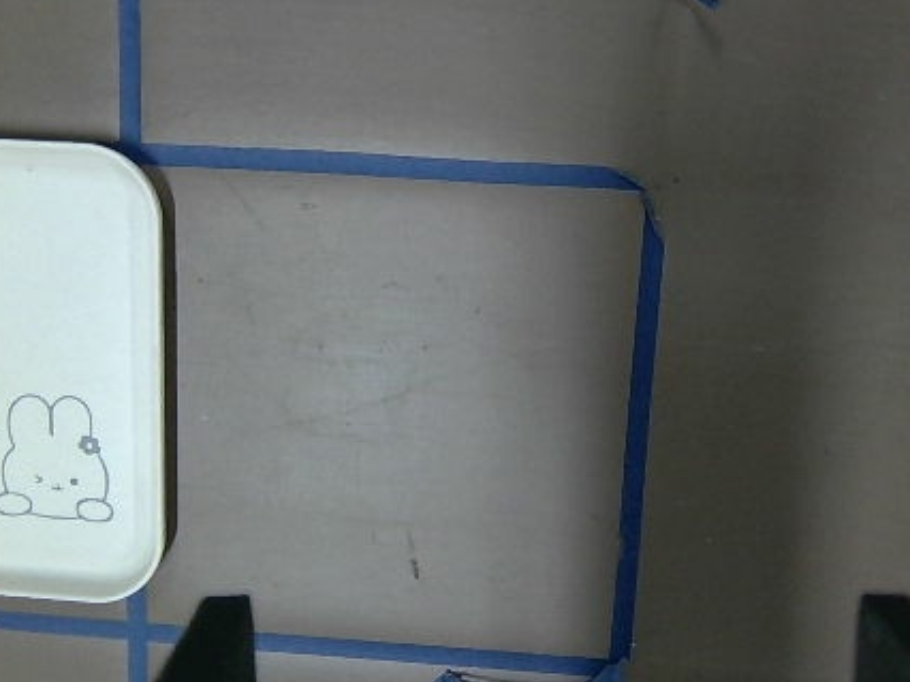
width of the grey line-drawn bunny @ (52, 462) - 4.7 cm
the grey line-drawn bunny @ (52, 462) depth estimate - 48.3 cm
